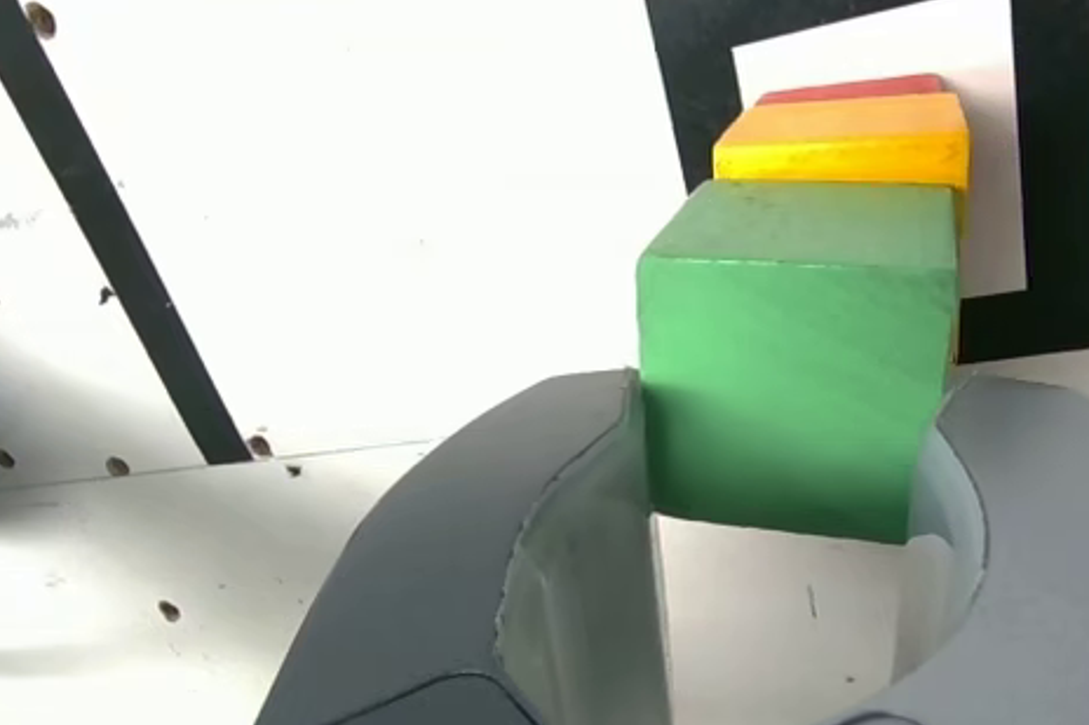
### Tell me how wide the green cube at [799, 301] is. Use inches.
approx. 1.4 in

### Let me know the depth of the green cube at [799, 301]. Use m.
approx. 0.105 m

